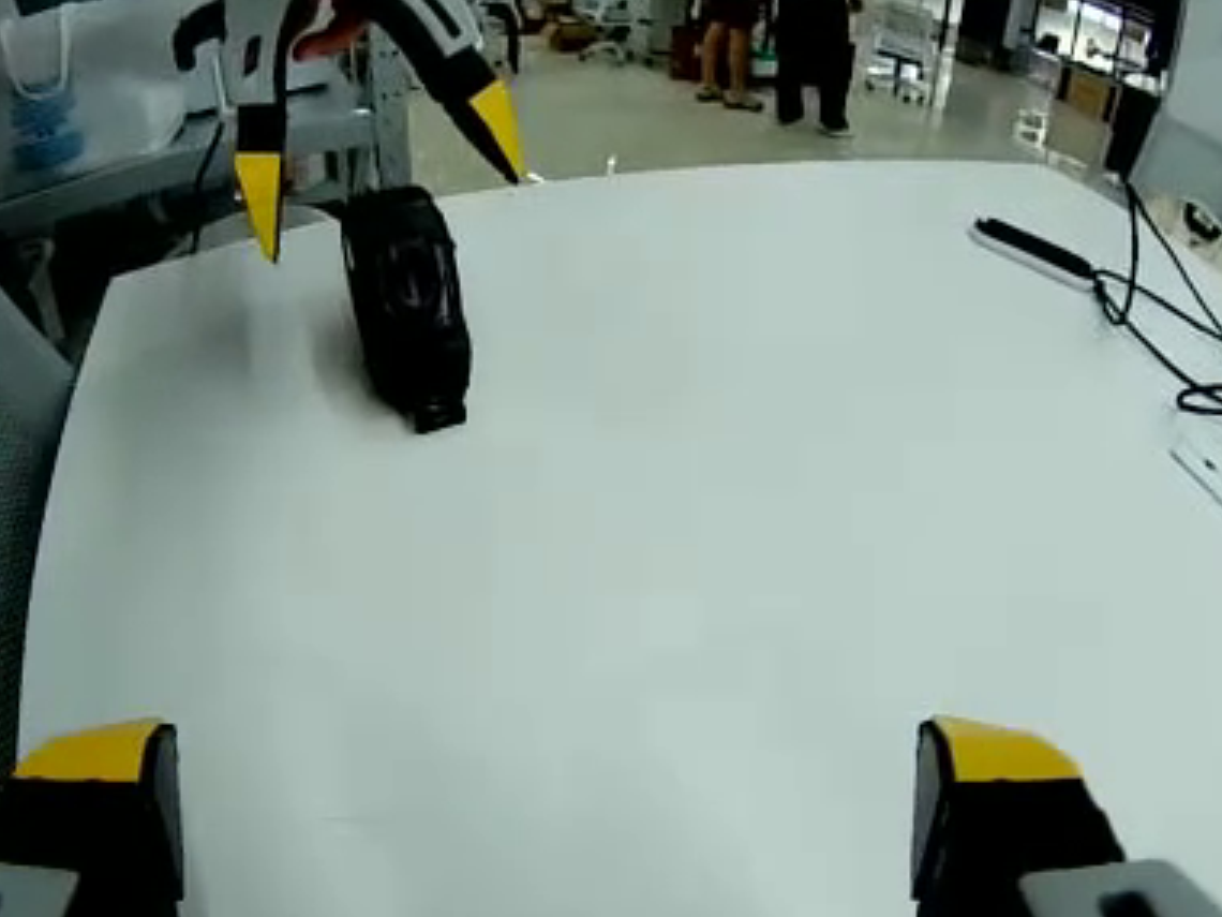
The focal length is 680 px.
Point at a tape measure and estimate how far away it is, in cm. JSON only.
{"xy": [406, 300], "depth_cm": 28.3}
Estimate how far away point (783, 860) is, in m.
0.156
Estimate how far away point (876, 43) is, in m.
4.311
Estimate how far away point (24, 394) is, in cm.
29.5
